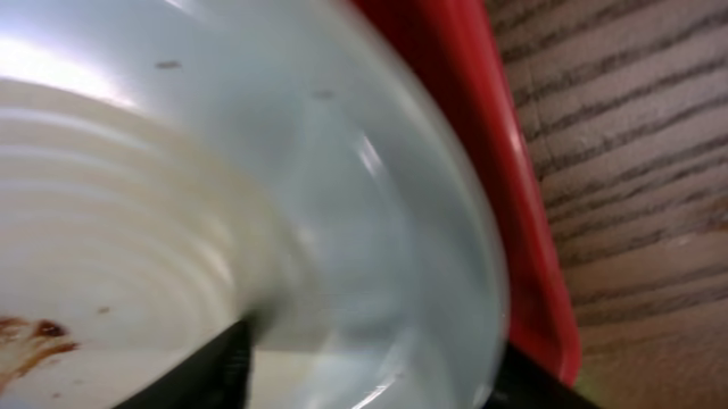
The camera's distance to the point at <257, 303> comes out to 9.1 centimeters.
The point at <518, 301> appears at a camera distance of 9.5 centimeters.
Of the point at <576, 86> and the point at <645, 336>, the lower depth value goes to the point at <576, 86>.
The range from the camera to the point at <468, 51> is 6.3 centimeters.
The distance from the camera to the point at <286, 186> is 7.5 centimeters.
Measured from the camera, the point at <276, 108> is 6.7 centimeters away.
